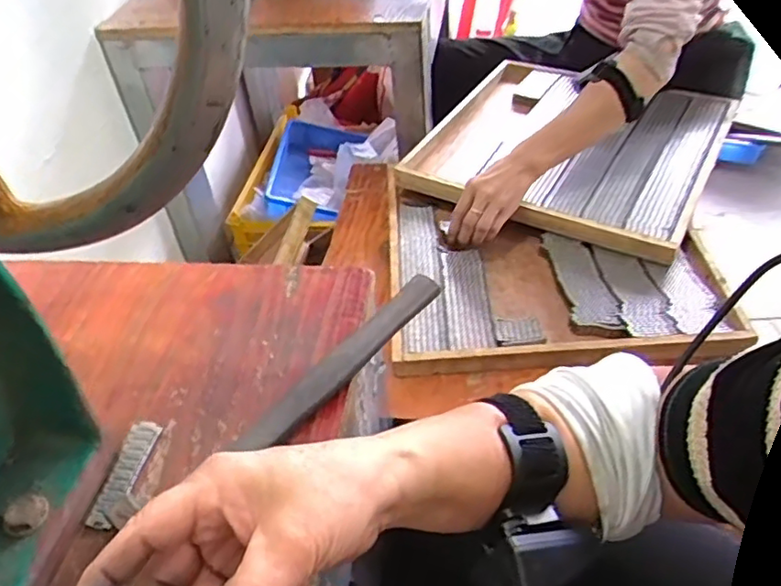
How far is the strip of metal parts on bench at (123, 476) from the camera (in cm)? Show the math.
Endpoints: (155, 423), (104, 530)
Actual size ≈ 7.6 cm
Size in pixels = √((155 - 104)² + (530 - 423)²) = 119 px
Focal length ≈ 640 px
Distance from the camera = focal length · actual size / size in pixels = 640 · 7.6 / 119 = 40.9 cm
